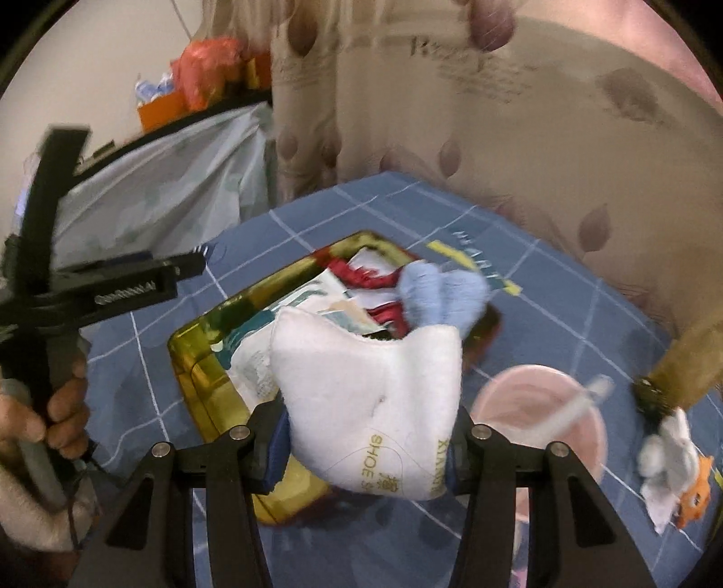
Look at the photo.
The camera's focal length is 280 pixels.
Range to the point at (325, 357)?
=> approximately 3.8 in
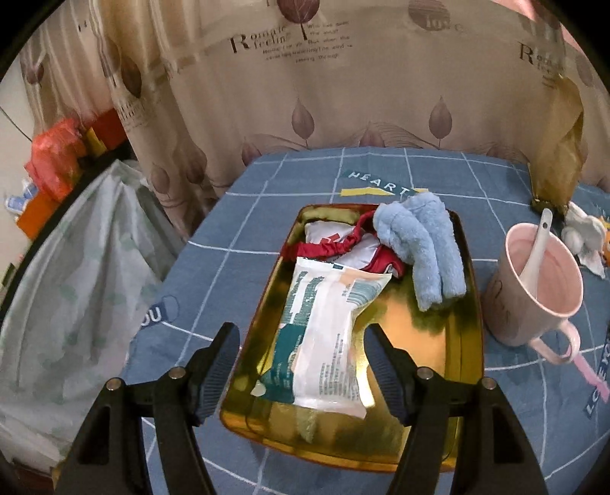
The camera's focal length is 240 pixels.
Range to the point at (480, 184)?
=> approximately 11.3 in
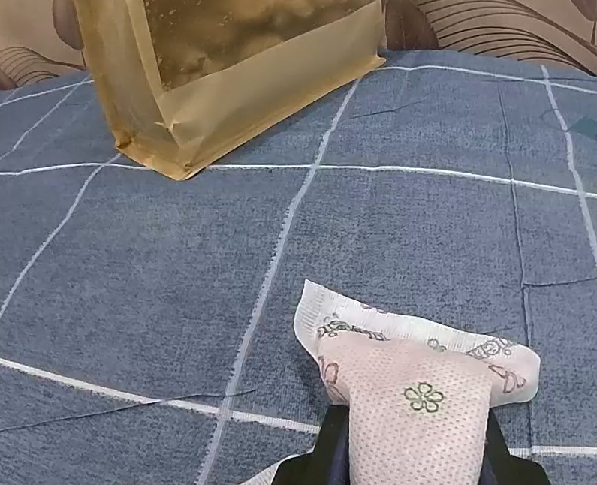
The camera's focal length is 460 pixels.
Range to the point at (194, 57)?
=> approximately 7.8 in
